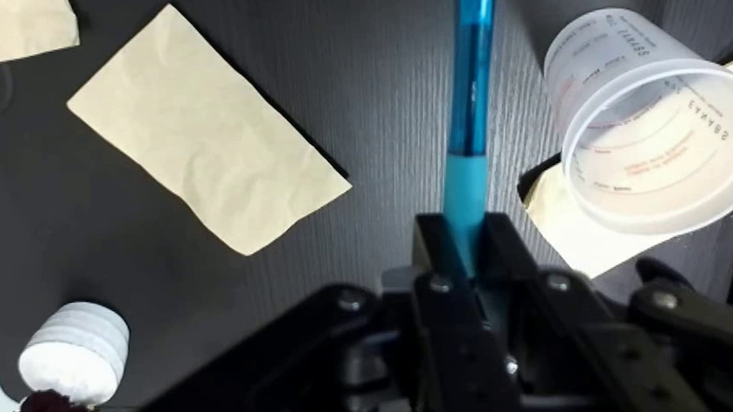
Say how far the spot at [432, 233] is from the spot at [104, 50]. (in centimetres) Digits only.
31.3
what depth is the spot at [104, 50] at
(in centimetres) Digits only.
38.9
Along the viewing direction, how far away is the spot at [432, 233]? (in centimetres) Digits only.
15.4
Roughly how far is the spot at [597, 343] from the spot at [333, 210] in the actual scene? (in centimetres) Digits only.
36.4
In this picture, how far from the camera is the spot at [597, 343]? (in centimetres) Digits only.
10.2
Quick check: how far is the spot at [469, 58] from the spot at [12, 322]? (in centimetres) Digits only.
53.0
Estimate depth: the spot at [333, 210]. (in centimetres) Digits only.
46.0
So is the spot at [697, 120] further from the camera than 20 cm, would you say? Yes or no?
Yes.
